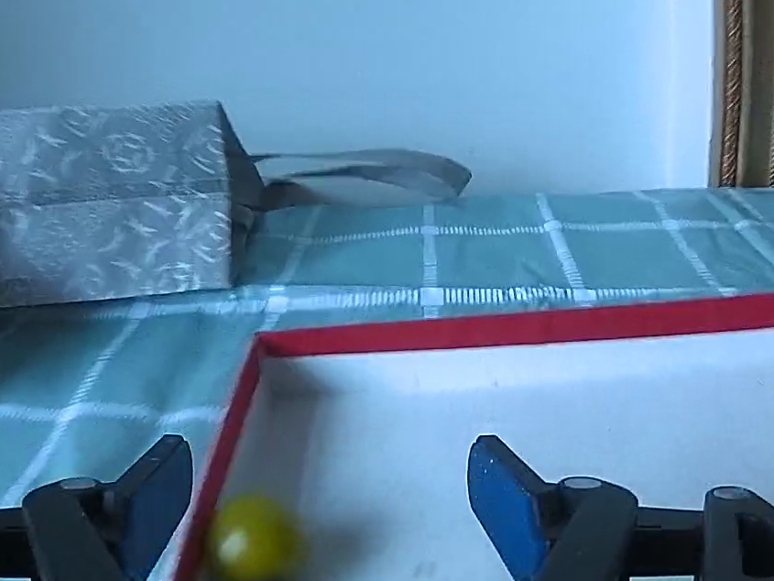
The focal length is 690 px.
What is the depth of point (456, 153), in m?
0.686
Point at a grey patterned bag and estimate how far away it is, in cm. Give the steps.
Position in the image: (76, 202)
Opposite edges: (154, 106), (162, 293)
Apparent size = √((162 - 154)² + (293 - 106)²) = 187 px
Physical size ≈ 11.5 cm
Depth = focal length × physical size / apparent size = 690 × 11.5 / 187 = 42.4 cm
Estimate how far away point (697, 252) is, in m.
0.418
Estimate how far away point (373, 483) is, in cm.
26.3
